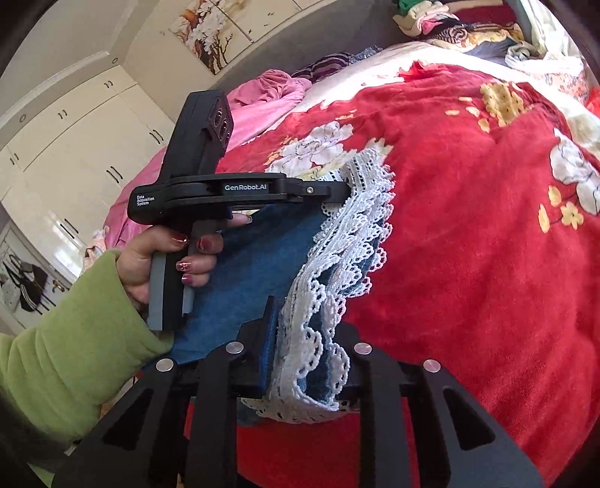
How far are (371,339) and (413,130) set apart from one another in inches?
8.06

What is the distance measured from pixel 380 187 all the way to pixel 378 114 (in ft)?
0.644

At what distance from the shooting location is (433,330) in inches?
3.71

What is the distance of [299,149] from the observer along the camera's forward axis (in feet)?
1.245

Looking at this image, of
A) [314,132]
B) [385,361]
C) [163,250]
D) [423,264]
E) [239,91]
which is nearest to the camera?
[385,361]

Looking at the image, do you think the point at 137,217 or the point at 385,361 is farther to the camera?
the point at 137,217

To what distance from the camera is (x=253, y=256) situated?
212 mm

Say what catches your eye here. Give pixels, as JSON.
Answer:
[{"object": "green sleeve", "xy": [68, 338]}, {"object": "white lace hem", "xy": [349, 233]}]

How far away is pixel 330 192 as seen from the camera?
173mm

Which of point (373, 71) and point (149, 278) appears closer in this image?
point (149, 278)

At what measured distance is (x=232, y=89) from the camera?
186.9 cm

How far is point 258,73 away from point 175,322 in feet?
7.482

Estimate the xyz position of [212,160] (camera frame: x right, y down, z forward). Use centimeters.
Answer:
(-7.5, -7.5, 18.2)

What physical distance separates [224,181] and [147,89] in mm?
3506

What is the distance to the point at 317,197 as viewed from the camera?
0.170 metres

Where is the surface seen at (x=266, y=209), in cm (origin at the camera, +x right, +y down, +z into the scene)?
(-3.2, -3.7, 22.3)

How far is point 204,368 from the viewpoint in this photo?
0.064 m

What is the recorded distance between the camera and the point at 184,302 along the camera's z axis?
0.613ft
